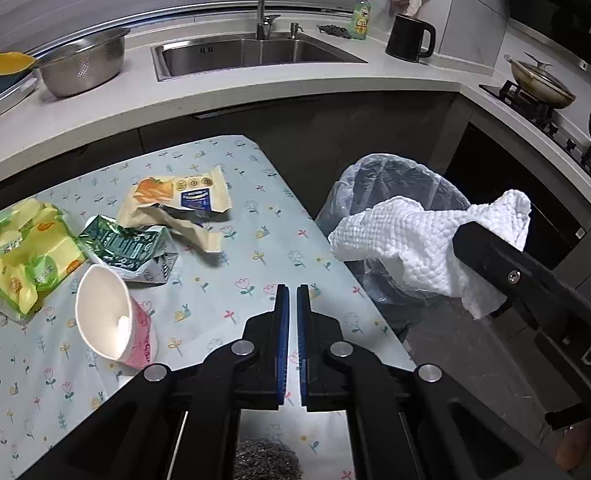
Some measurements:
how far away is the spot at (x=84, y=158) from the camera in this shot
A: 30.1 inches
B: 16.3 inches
B
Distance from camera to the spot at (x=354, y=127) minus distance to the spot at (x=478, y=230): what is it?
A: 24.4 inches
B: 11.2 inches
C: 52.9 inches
A
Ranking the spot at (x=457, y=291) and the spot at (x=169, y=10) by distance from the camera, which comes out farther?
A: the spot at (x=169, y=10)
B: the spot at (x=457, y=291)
A
